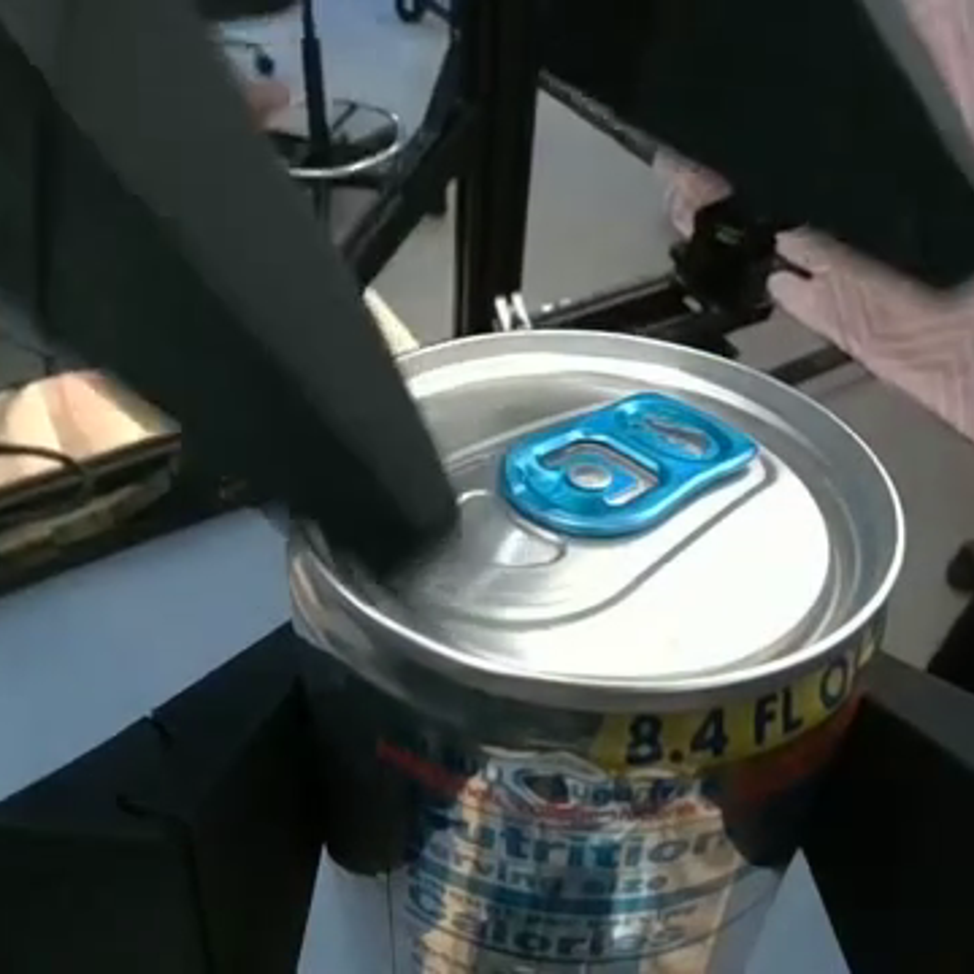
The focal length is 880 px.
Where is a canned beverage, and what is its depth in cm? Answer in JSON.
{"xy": [585, 680], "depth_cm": 7.7}
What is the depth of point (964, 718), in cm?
7.4
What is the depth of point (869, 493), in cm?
9.3
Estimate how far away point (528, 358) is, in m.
0.113
